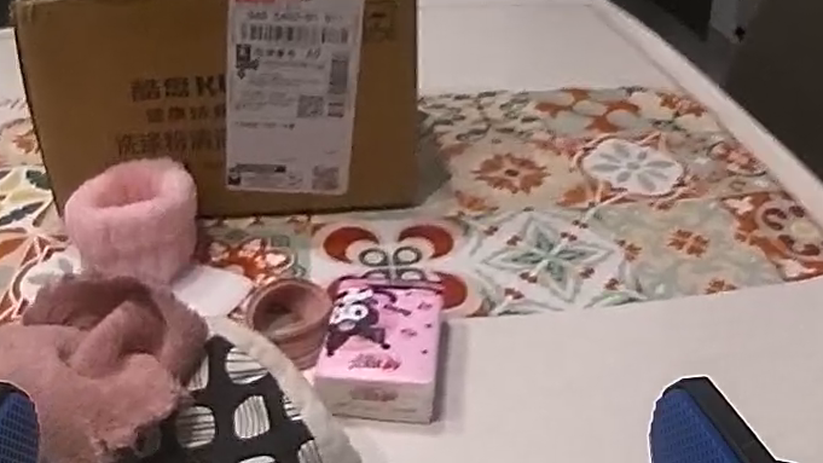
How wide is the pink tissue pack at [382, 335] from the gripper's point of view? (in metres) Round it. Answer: 0.05 metres
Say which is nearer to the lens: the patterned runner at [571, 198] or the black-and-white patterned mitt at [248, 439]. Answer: the black-and-white patterned mitt
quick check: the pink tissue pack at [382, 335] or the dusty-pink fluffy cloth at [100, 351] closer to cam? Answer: the dusty-pink fluffy cloth
